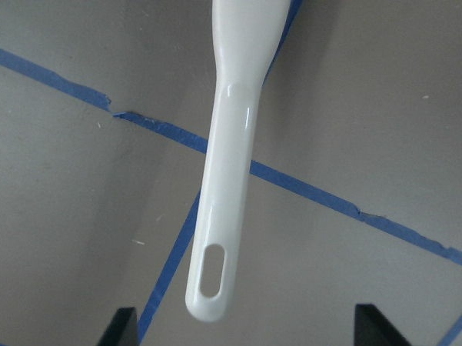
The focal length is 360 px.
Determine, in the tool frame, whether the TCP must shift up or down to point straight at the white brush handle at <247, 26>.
up
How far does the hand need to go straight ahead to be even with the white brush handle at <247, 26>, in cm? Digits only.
2.6
